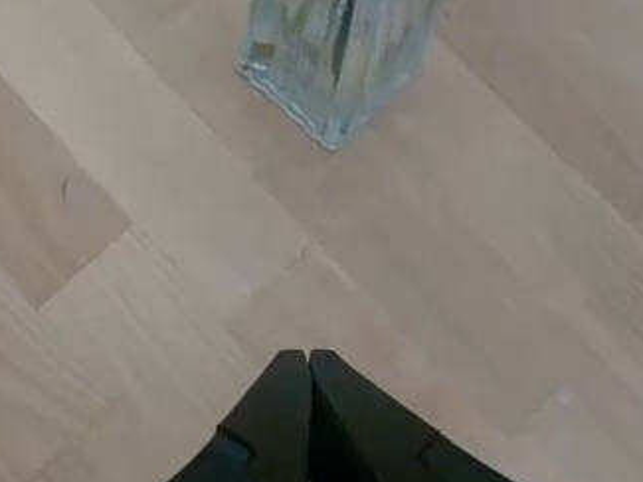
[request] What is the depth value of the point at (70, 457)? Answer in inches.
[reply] 8.5 in
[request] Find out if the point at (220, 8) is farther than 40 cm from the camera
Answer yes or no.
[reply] no
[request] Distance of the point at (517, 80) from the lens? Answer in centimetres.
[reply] 27.2 cm
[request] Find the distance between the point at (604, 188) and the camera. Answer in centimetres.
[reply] 26.7 cm
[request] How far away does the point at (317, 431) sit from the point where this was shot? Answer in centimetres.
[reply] 8.5 cm
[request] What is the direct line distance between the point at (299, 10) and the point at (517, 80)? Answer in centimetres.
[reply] 10.5 cm
